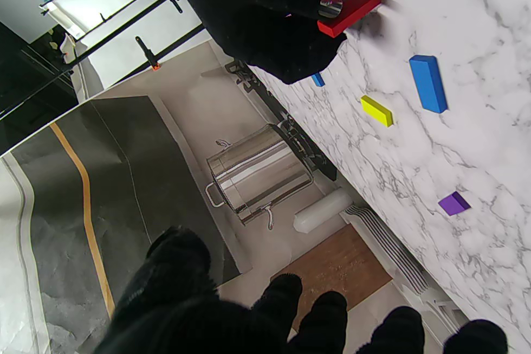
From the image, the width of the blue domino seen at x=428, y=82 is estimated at 1.9 centimeters.
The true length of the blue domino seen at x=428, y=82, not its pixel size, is 4.5 centimeters.
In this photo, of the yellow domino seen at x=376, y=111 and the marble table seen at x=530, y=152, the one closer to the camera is the marble table.
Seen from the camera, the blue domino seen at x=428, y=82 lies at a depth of 21.3 centimeters.
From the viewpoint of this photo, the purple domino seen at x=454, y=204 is 30.3 centimeters away.
